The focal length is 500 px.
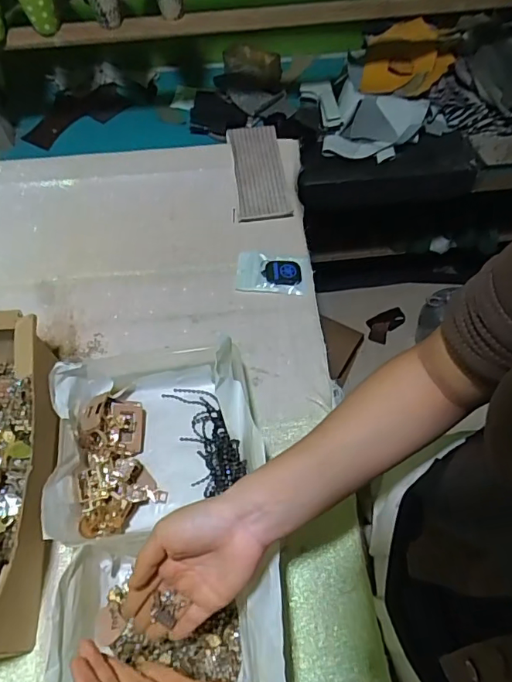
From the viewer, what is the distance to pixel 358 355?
134.0cm

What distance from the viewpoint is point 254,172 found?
0.76m

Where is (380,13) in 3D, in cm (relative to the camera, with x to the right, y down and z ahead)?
(20.3, -53.2, 81.2)

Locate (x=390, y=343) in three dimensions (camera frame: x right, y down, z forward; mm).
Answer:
(375, 8, 1388)

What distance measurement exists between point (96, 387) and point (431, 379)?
38.4cm

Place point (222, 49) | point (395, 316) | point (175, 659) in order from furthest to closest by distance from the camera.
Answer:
point (395, 316)
point (222, 49)
point (175, 659)

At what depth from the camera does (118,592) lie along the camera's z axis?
19.25 inches

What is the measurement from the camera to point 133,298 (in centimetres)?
68.2

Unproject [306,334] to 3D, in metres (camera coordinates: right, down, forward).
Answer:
(0.065, -0.008, 0.643)

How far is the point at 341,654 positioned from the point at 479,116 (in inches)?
37.22

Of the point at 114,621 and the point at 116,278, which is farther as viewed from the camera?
the point at 116,278

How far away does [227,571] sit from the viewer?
1.190 ft

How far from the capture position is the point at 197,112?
1.00m

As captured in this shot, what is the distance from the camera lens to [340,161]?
3.091 feet

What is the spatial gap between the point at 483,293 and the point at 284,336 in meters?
0.34

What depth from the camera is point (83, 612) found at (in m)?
0.45

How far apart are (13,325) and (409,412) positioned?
0.41 metres

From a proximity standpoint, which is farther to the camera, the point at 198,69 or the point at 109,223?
the point at 198,69

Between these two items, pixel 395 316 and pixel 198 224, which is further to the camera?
pixel 395 316

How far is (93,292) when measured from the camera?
26.76 inches

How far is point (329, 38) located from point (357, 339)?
2.336 feet

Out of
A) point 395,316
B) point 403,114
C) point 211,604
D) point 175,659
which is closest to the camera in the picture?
point 211,604

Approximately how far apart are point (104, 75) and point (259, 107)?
35.7cm
